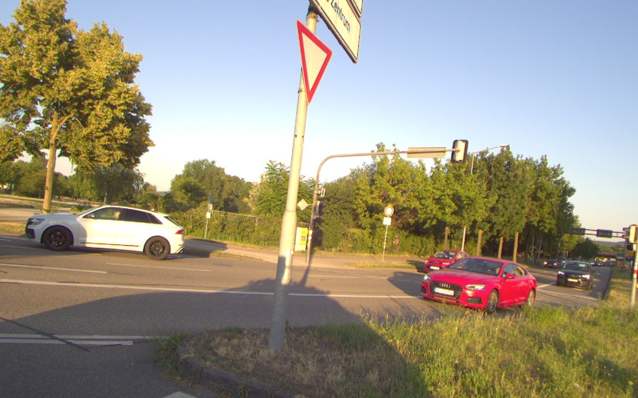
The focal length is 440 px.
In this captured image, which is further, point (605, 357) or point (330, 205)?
point (330, 205)

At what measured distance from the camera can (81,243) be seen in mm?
13705

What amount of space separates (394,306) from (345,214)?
26.1 m

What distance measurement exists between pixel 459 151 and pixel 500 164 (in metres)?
24.0

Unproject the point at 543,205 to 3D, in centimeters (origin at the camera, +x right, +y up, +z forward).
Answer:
(2786, -80, 5609)

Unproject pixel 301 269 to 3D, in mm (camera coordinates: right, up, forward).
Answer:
(-731, -2911, 18752)

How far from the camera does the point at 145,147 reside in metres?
22.4

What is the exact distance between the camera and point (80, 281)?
8.65 meters

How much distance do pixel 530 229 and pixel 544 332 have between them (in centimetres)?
6067

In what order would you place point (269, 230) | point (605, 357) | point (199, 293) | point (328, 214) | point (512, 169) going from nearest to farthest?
1. point (605, 357)
2. point (199, 293)
3. point (269, 230)
4. point (328, 214)
5. point (512, 169)

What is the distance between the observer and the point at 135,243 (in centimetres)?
1442

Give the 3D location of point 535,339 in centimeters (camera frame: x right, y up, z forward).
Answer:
(343, -216, 703)

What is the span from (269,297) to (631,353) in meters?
6.59

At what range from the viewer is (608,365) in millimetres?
5853

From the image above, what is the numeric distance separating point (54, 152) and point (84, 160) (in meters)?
2.36

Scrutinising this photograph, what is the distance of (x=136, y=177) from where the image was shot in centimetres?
4874

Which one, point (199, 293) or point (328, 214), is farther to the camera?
point (328, 214)

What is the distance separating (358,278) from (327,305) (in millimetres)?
8140

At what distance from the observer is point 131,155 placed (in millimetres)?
22464

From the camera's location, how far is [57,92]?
18213 mm

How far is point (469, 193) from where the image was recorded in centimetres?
3106

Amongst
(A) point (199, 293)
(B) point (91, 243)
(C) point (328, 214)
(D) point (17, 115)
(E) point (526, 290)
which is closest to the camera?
(A) point (199, 293)

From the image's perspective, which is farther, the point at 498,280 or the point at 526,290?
the point at 526,290
